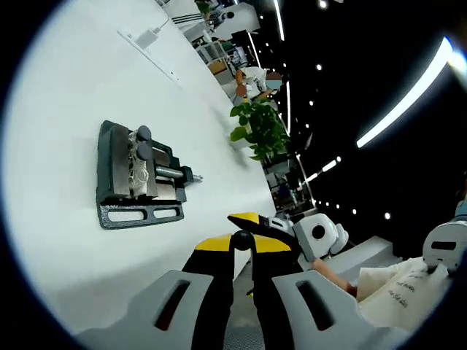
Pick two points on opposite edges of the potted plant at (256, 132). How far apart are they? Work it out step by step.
Physical size ≈ 29.1 cm
Endpoints: (243, 103), (267, 155)
Apparent size = √((267 - 243)² + (155 - 103)²) = 57 px
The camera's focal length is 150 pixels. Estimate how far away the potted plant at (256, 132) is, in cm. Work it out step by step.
Distance from the camera = focal length · physical size / apparent size = 150 · 29.1 / 57 = 76.6 cm
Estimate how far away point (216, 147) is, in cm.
56.1
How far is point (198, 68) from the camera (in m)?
0.700
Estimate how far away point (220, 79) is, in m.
4.752
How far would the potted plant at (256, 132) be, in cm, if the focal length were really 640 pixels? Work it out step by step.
Distance from the camera = focal length · physical size / apparent size = 640 · 29.1 / 57 = 326.7 cm
